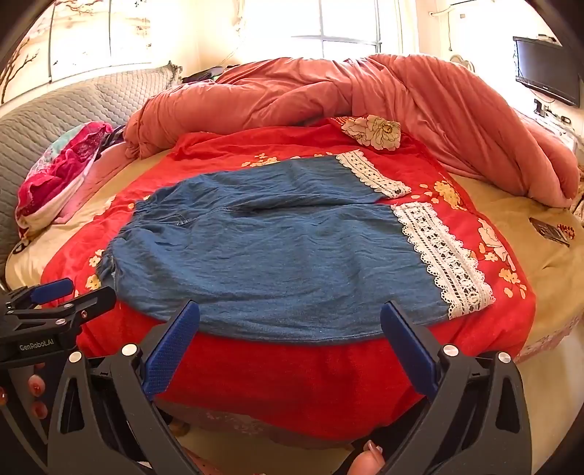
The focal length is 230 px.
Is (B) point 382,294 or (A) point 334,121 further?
(A) point 334,121

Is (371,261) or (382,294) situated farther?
(371,261)

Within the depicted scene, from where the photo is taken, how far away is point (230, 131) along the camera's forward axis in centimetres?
65.7

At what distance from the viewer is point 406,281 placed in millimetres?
200

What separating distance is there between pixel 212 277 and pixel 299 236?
0.112 metres

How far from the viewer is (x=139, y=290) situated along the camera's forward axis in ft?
0.661

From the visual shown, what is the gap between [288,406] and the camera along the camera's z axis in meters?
0.159

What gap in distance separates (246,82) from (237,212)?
0.630 m

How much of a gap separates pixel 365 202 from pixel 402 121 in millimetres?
394

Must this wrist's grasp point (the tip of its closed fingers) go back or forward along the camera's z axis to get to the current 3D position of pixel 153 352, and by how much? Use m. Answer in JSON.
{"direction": "back", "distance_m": 0.065}

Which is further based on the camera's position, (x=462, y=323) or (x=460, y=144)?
(x=460, y=144)

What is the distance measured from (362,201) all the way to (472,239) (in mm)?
185

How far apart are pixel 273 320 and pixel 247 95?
2.322 ft

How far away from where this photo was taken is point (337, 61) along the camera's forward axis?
1.945ft

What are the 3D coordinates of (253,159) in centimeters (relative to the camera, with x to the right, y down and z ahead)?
(-9.6, -21.2, 55.4)

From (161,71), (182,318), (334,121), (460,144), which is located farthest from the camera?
(161,71)

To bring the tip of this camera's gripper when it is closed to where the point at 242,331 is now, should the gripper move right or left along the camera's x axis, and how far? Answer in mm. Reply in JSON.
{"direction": "left", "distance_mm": 41}

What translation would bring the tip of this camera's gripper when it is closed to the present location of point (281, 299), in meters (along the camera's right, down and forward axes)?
(-0.009, 0.017, 0.070)

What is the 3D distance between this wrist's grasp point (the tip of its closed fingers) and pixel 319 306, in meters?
0.070

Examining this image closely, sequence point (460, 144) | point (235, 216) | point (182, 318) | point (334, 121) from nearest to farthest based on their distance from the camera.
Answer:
point (182, 318) → point (235, 216) → point (460, 144) → point (334, 121)

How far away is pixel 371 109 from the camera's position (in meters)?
0.542

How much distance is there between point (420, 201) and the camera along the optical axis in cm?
33.2

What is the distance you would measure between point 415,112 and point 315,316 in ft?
2.079

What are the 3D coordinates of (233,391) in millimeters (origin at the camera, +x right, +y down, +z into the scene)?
(-52, 139, 168)

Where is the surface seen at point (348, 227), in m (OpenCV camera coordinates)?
(0.074, -0.016, 0.276)

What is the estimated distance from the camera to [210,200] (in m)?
0.363

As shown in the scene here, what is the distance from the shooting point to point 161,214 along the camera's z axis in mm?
351
